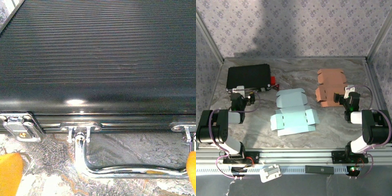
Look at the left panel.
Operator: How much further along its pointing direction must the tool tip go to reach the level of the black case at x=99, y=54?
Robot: About 8 cm
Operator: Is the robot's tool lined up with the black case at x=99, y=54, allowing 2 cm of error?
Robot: No
